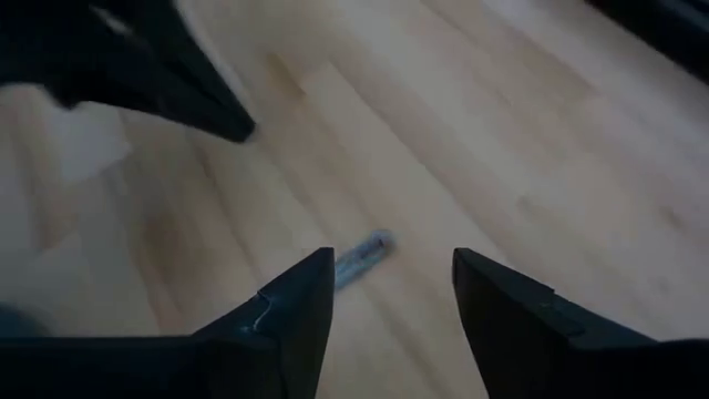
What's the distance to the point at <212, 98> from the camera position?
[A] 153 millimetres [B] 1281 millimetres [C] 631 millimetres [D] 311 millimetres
A
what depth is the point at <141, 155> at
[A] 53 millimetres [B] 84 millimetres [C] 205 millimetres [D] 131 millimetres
C
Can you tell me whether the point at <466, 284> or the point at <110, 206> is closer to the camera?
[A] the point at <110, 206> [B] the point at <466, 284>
B
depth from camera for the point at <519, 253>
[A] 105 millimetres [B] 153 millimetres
B
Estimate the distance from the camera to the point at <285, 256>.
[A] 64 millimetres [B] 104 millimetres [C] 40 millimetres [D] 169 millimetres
D
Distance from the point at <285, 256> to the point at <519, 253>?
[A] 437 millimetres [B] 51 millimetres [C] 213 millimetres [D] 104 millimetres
D
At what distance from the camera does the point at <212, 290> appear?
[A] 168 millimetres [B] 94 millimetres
A
